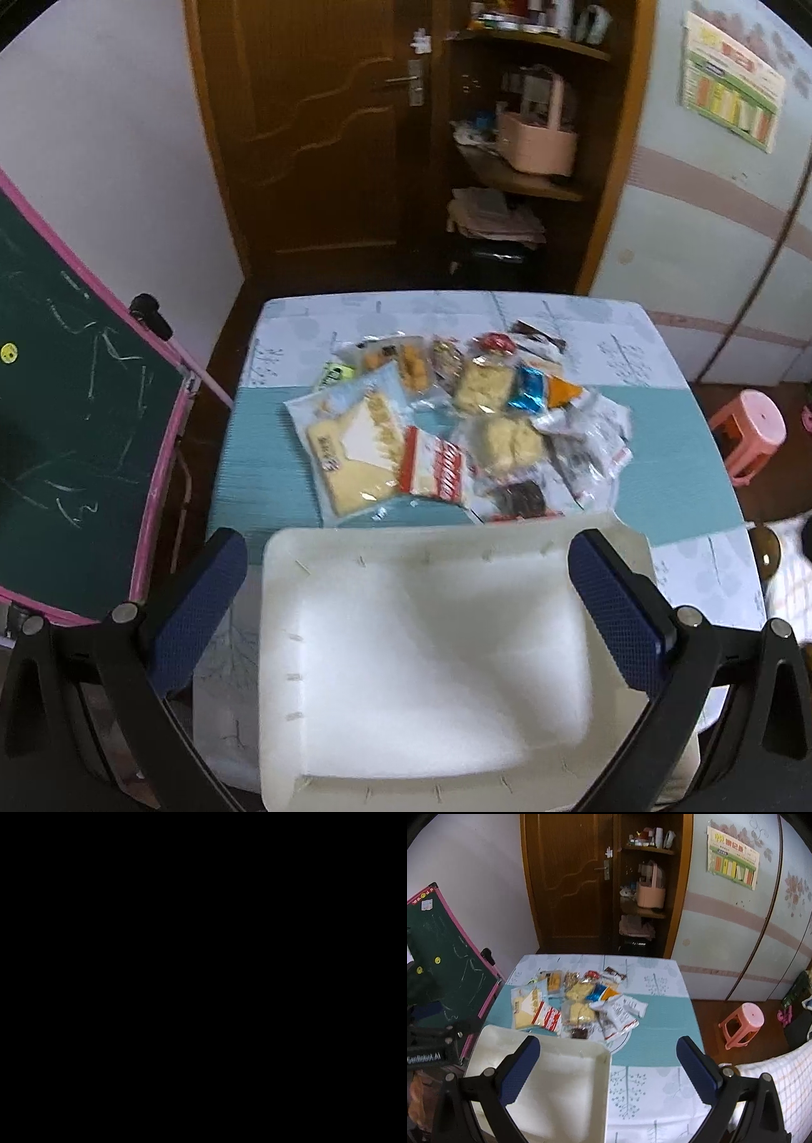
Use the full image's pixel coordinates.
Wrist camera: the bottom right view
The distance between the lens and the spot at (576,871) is 121.2 cm.
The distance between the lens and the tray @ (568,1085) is 28.8 cm.
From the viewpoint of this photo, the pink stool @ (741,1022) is 83.0 cm away.
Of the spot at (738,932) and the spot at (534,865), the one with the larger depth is the spot at (534,865).
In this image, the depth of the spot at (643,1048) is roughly 36.2 cm.
